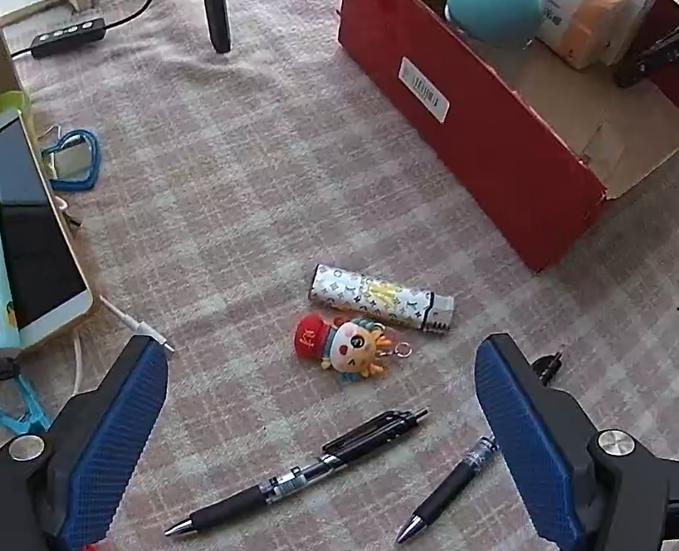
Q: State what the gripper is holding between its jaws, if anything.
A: nothing, the jaws are open
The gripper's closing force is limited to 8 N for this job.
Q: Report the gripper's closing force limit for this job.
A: The closing force limit is 8 N.
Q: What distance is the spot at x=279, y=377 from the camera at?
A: 0.267 meters.
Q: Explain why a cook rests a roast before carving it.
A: Resting lets the juices settle back into the meat so fewer run out when it is cut.
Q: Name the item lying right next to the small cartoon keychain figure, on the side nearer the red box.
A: the white patterned lighter-like item
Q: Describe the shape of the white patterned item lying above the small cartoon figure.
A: It is a long, narrow stick with straight sides.
